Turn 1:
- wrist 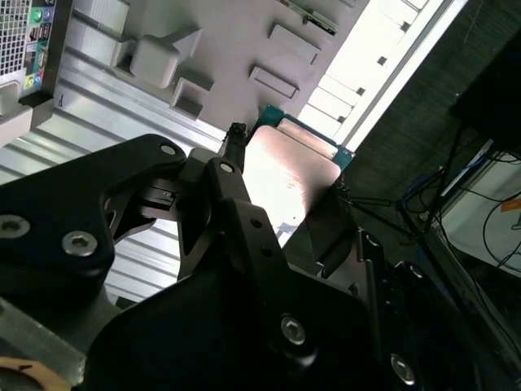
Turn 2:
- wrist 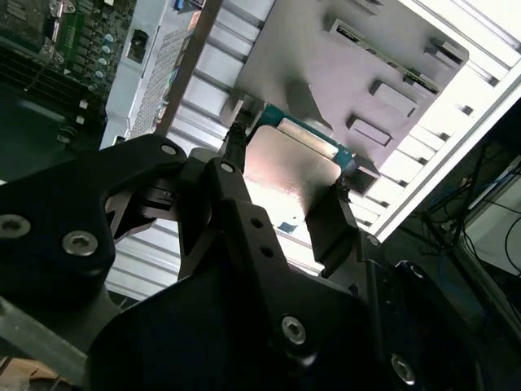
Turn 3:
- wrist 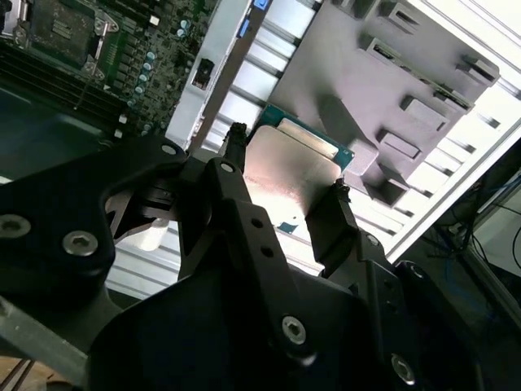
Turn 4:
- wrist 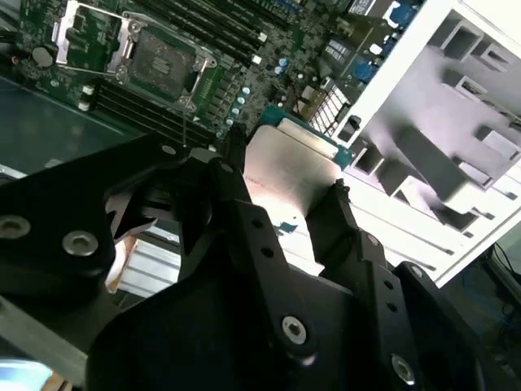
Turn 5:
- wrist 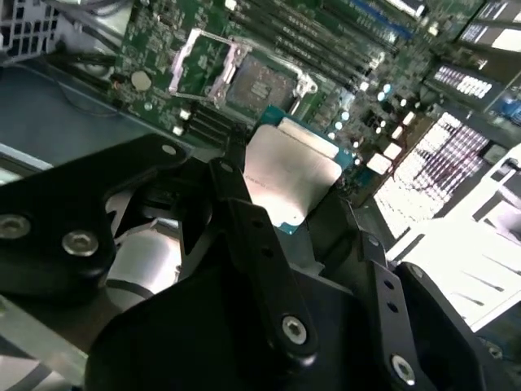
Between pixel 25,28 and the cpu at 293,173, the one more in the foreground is the cpu at 293,173.
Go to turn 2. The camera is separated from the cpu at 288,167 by 14.0 cm.
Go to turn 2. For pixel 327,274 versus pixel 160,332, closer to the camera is pixel 160,332.
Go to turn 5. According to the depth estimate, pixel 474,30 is 30.9 cm from the camera.
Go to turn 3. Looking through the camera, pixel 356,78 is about 37.2 cm away.
